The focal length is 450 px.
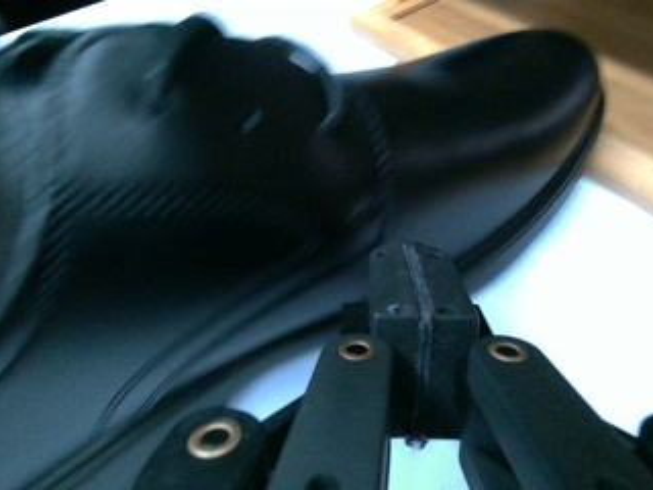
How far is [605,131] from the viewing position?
19.0cm

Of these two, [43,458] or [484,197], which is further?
[484,197]

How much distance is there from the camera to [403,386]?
7.8 centimetres

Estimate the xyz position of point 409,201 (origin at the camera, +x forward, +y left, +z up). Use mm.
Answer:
(127, -24, 13)

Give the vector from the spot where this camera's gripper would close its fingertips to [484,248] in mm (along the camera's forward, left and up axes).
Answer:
(50, -41, 5)

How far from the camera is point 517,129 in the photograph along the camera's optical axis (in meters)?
0.158

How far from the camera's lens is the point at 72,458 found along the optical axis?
9.8cm

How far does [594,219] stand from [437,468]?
117mm

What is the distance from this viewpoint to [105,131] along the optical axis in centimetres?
10.4

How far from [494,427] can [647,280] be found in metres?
0.128

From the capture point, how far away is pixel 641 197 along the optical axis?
6.64 inches

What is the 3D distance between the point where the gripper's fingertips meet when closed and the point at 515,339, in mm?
43

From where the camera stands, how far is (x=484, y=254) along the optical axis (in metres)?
0.160

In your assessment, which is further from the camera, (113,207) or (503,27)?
(503,27)

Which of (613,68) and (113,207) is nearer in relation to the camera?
(113,207)

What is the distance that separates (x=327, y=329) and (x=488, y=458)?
64 millimetres

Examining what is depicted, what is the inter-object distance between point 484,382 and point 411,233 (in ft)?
0.232

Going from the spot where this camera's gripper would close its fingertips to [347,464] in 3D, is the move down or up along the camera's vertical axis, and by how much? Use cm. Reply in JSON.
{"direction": "down", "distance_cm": 1.8}

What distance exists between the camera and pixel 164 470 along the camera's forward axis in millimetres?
54

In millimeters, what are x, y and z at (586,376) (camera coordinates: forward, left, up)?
(135, -83, -42)

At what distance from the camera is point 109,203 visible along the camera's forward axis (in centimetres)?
10.4

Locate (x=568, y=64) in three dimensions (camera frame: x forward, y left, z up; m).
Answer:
(0.182, -0.104, 0.078)

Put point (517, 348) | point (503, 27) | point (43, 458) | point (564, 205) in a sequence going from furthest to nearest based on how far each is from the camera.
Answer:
point (503, 27) > point (564, 205) > point (43, 458) > point (517, 348)

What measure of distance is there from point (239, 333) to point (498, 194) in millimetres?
107

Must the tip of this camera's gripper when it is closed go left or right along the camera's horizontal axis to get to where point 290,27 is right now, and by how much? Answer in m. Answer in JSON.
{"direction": "left", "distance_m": 0.041}

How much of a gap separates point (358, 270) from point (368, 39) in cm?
20.6

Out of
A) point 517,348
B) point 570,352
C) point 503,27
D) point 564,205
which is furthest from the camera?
point 503,27
